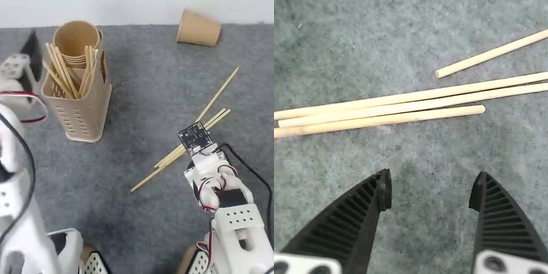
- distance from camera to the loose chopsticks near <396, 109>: 15.8 centimeters
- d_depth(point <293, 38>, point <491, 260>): 7.8 centimeters
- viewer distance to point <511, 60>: 18.7 centimeters
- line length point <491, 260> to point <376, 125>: 10.0 centimeters
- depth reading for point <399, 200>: 15.2 centimeters
